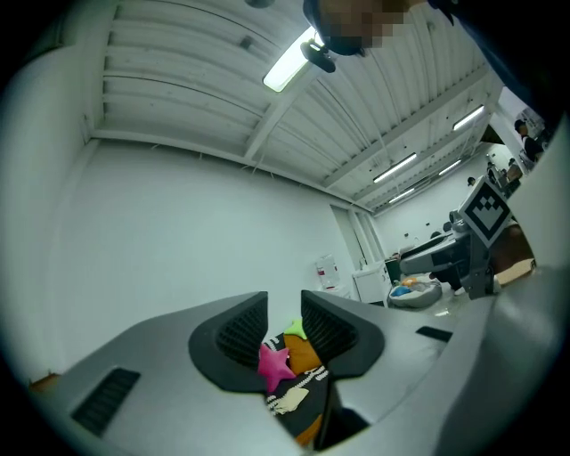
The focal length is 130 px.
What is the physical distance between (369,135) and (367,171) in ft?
3.364

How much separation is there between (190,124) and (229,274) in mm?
1877

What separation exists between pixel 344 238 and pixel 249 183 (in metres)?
2.527

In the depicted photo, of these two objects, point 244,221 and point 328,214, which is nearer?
point 244,221

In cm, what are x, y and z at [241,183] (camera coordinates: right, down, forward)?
(-61.1, -64.3, 185.5)

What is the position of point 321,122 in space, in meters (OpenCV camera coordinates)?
(0.570, -1.611, 1.695)

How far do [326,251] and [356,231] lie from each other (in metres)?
2.084

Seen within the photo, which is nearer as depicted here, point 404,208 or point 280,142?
point 280,142

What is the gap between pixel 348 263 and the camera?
2.670m

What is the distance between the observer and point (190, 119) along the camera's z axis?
1175mm

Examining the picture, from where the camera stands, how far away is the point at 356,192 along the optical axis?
12.177ft

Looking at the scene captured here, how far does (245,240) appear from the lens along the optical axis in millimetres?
1507

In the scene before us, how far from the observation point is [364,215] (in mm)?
4453

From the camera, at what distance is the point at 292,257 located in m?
1.820

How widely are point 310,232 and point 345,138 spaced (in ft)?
6.014

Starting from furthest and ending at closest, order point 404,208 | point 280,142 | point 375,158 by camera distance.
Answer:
1. point 404,208
2. point 375,158
3. point 280,142

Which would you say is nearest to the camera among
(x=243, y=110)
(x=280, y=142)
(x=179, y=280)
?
(x=179, y=280)

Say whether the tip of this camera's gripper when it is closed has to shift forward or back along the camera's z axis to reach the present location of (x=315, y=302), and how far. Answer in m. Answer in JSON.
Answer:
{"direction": "back", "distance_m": 0.023}

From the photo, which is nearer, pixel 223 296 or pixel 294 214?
pixel 223 296

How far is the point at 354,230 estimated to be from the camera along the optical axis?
3841 mm

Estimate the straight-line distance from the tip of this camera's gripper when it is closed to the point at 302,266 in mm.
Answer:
1832

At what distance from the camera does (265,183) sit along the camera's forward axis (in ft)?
7.172

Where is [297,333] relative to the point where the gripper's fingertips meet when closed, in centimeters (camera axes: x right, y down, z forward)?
(12.1, 97.5, 99.0)

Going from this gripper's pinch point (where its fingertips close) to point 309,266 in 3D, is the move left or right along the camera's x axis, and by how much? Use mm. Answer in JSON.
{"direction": "right", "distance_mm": 377}

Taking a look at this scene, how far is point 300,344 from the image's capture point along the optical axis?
3.307 feet

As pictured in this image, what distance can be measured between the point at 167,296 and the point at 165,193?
3.305 feet

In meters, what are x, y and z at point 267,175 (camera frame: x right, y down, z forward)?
(-0.292, -0.946, 2.330)
